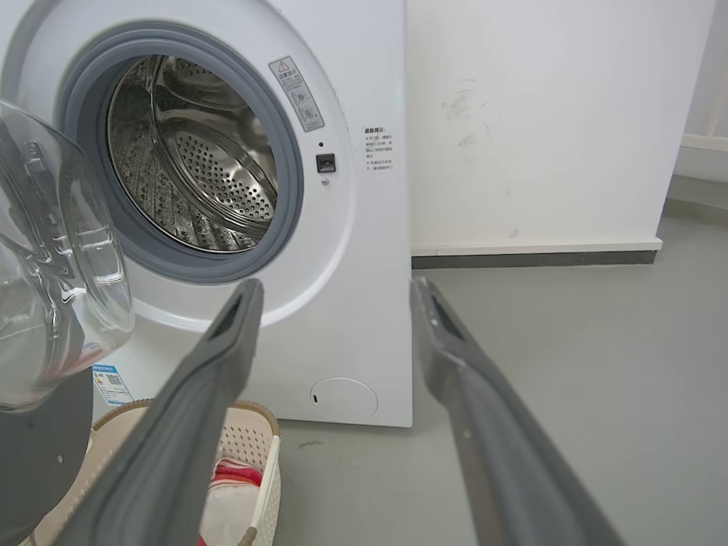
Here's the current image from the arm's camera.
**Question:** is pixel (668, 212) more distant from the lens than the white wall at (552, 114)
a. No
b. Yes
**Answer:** b

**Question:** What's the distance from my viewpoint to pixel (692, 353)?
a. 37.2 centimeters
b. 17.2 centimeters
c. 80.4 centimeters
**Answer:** c

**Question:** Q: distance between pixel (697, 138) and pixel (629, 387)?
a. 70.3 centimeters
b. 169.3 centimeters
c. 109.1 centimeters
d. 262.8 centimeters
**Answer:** c

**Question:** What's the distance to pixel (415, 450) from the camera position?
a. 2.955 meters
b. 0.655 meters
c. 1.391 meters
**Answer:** b

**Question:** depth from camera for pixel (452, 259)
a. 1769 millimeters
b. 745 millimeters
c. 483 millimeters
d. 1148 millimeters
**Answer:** d

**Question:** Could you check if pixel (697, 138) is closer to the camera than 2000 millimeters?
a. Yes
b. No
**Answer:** a

